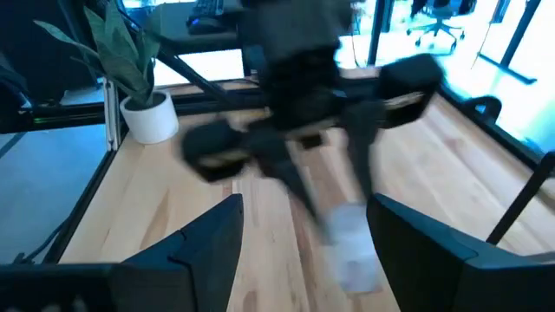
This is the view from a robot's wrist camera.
Straight-line distance, the point at (x=125, y=85) to the point at (x=271, y=232)? Answer in centimetres. Reply in plain English.
=> They're about 36.7 cm apart.
Is the point at (x=514, y=217) at a shallower depth than the point at (x=196, y=140)?
=> no
How far does the camera sit from the point at (x=125, y=85)? Answer in centimetres. Reply in plain English.
=> Around 49.3 cm.
What is the direct line distance between the point at (x=478, y=17) and the point at (x=514, y=217)? Answer in centimetres. Reply in plain English.
=> Around 390.1 cm.
Depth-wise, how much farther is the point at (x=271, y=232) than the point at (x=427, y=254)? Answer in centimetres. Reply in plain English.
=> 31.3 cm, approximately.
how far is the point at (x=427, y=254) from the point at (x=196, y=140) in real life
Answer in centimetres. Reply in plain English.
=> approx 15.7 cm
